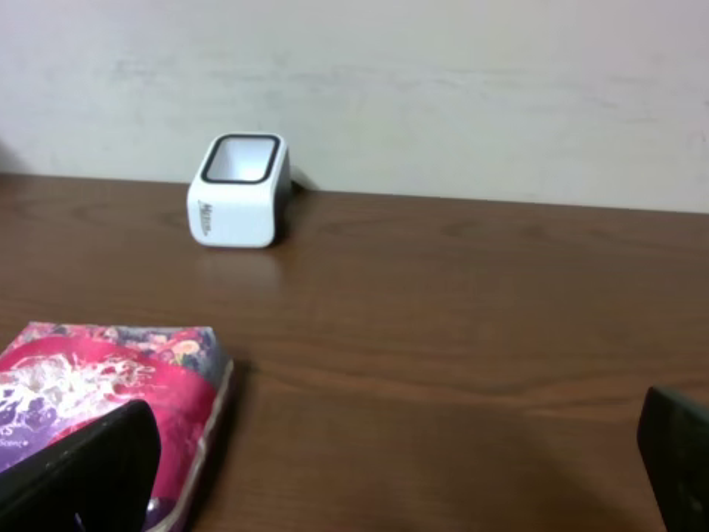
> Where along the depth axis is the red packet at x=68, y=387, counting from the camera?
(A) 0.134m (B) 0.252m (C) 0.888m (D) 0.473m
(B)
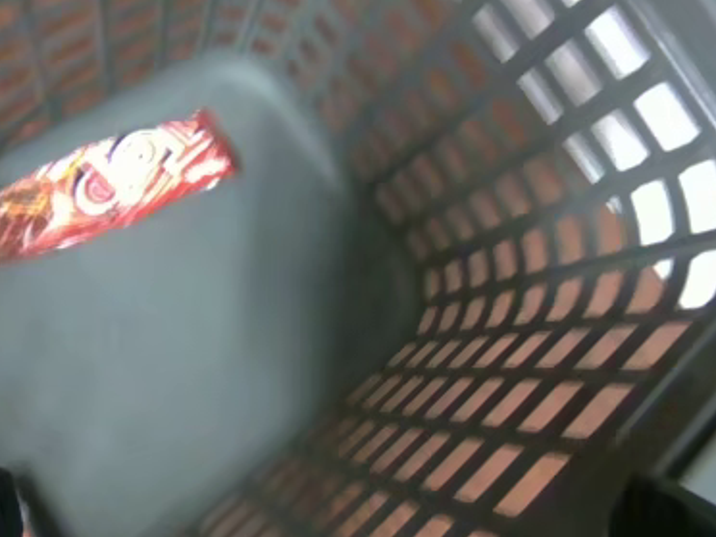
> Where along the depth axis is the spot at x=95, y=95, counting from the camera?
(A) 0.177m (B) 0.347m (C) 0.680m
(B)
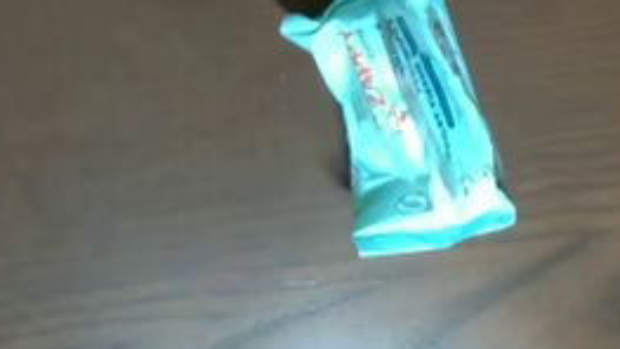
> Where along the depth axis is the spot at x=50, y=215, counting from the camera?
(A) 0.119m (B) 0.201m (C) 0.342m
(C)
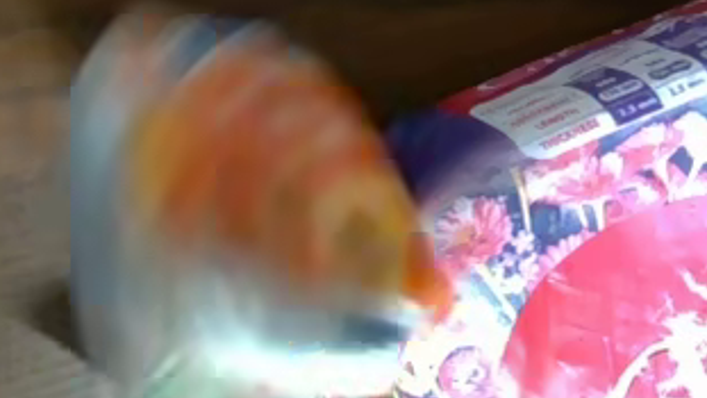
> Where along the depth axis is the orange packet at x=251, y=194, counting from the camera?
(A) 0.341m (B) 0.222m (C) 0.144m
(C)
